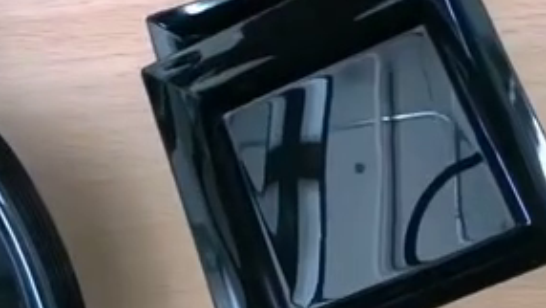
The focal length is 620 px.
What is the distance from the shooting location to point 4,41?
0.565 feet

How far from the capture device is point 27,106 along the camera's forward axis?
172 mm

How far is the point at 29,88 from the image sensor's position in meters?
0.17

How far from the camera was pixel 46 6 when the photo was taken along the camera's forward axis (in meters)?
0.17

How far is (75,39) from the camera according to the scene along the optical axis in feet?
0.56
